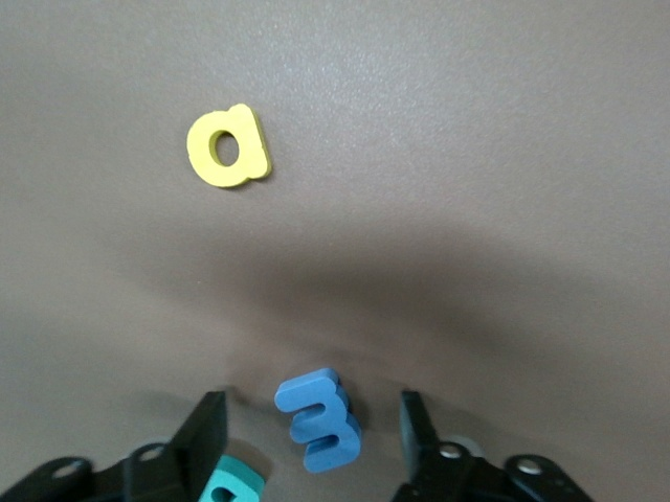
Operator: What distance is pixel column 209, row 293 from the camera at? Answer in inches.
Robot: 5.9 inches
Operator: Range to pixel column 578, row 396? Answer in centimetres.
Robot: 14.6 centimetres
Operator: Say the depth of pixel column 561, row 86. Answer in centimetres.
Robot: 12.8 centimetres
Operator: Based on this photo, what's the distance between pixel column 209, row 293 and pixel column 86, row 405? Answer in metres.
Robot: 0.072 metres
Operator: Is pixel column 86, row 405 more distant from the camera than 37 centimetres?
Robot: no
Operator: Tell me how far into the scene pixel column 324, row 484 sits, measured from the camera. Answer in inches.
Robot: 6.3 inches
